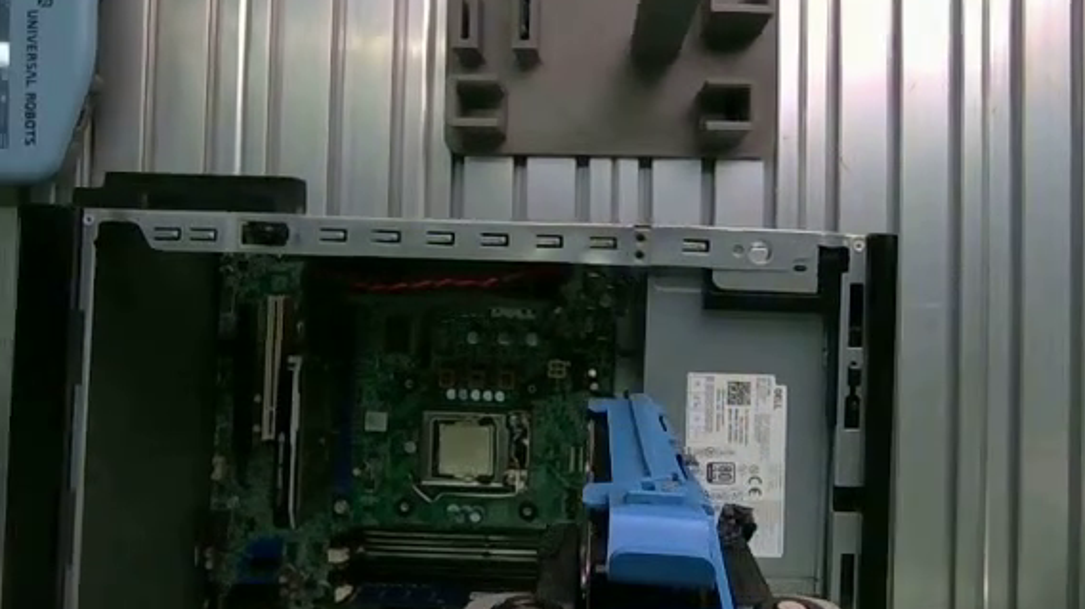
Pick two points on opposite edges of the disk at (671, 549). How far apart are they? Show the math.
Real size ≈ 2.4 cm
Edges: (587, 549), (721, 549)
Apparent size = 721 - 587 = 134 px
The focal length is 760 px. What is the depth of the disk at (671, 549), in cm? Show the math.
Depth = focal length · real size / apparent size = 760 · 2.4 / 134 = 13.6 cm
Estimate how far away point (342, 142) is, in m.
0.478
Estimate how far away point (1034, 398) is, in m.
0.475
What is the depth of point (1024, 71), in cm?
48.0
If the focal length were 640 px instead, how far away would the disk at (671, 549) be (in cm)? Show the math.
Depth = focal length · real size / apparent size = 640 · 2.4 / 134 = 11.5 cm
